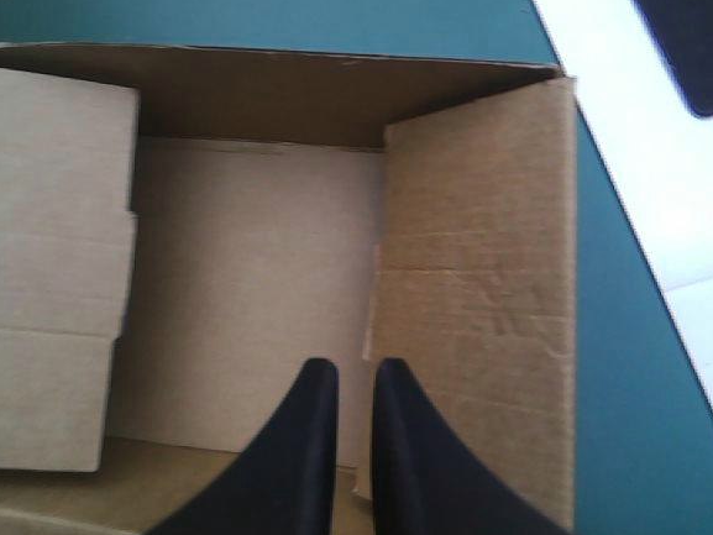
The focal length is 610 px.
I'm trying to figure out if point (148, 326) or point (529, 80) is closer to the camera. Which? point (529, 80)
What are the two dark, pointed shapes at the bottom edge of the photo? They are the fingers of the gripper.
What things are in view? An open cardboard box, a teal surface, a white surface, a dark object at the top right corner, and two dark gripper fingers.
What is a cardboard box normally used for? It is normally used for storing, packing or shipping things.
